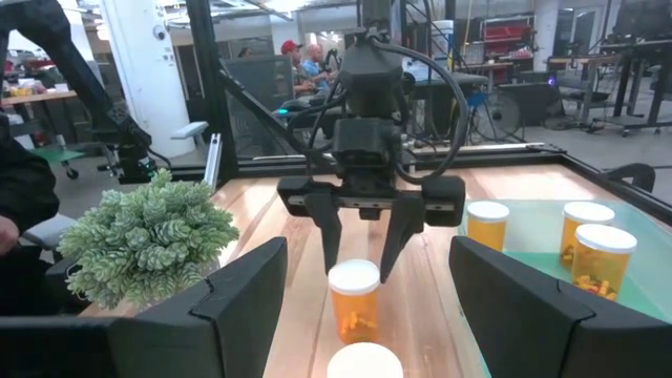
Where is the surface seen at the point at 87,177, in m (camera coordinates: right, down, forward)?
(-2.390, -0.121, 3.245)

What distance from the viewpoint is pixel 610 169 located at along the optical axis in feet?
2.003

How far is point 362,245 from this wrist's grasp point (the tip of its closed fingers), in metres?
0.373

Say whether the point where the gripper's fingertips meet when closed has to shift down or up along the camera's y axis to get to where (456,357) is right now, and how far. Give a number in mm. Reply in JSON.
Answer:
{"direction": "down", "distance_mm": 125}

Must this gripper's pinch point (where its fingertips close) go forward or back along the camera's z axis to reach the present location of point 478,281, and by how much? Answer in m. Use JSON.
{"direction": "back", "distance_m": 0.021}

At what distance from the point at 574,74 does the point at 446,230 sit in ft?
13.542

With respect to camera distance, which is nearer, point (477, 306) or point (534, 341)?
point (534, 341)

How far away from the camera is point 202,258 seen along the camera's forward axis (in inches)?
12.70

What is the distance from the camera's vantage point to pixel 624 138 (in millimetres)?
3252

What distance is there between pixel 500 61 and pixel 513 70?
6.84 inches

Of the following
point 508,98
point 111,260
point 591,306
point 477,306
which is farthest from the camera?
point 508,98

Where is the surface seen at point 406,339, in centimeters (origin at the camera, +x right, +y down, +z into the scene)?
(6.5, 13.8, 31.4)

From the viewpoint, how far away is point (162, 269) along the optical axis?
0.977ft

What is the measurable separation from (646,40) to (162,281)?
456.4cm

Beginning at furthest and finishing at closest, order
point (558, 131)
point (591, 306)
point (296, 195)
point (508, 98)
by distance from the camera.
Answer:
point (558, 131), point (508, 98), point (296, 195), point (591, 306)

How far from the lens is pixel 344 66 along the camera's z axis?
12.67 inches

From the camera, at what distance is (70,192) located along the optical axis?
2.879m

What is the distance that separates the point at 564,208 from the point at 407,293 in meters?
0.207

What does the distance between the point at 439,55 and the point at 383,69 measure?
1.202 metres

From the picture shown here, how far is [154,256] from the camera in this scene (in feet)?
0.962

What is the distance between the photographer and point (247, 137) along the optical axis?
2.688 feet

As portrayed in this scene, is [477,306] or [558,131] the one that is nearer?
[477,306]

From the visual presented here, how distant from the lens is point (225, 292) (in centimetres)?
6.7

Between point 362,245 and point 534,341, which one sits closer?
point 534,341

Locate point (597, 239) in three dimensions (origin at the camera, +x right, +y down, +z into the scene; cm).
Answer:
(24.4, 4.6, 31.4)

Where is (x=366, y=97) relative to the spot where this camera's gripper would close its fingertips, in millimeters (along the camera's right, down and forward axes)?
(19, -108, 218)

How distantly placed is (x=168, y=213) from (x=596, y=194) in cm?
64.8
